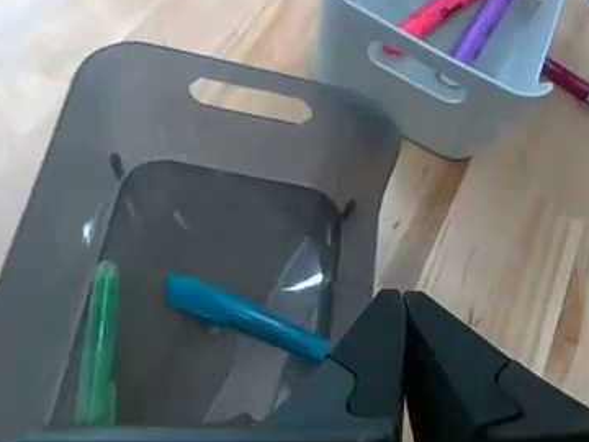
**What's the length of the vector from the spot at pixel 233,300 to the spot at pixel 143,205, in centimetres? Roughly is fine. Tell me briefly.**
~7 cm

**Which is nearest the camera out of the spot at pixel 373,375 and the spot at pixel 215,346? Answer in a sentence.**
The spot at pixel 373,375 sits closer.

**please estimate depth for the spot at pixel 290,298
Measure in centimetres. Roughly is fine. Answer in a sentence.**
It's 28 cm away.

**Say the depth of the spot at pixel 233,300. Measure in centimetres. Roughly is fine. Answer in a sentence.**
It's roughly 27 cm from the lens.

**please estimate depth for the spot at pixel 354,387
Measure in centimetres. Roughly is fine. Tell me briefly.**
Estimated at 7 cm.

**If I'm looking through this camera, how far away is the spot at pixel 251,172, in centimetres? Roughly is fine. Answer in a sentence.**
I'd say 31 cm.

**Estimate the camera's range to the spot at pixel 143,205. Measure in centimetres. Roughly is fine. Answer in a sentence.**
It's roughly 29 cm from the lens.

